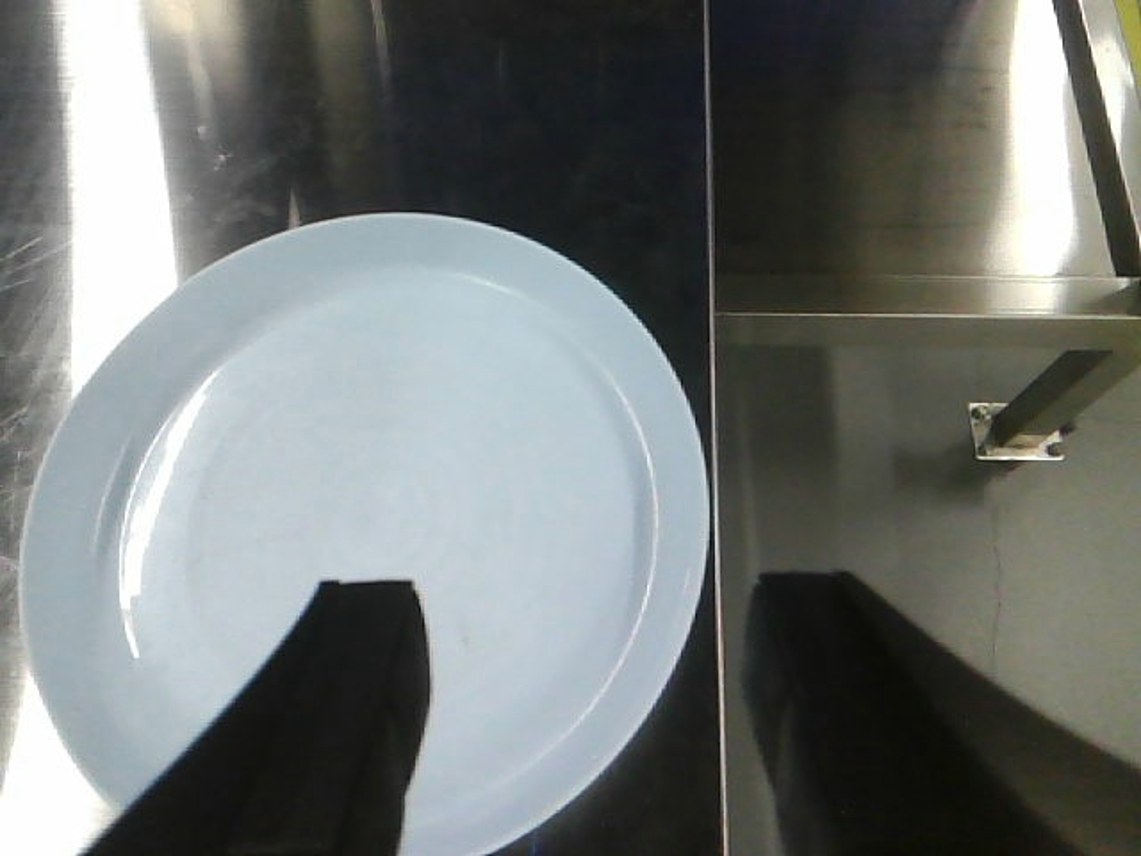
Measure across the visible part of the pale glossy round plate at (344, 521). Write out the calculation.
Real size ≈ 18.3 cm
Endpoints: (43, 467), (699, 585)
Size in pixels = √((699 − 43)² + (585 − 467)²) = 667 px
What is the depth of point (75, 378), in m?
0.285
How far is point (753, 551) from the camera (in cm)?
104.2
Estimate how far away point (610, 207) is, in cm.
29.8
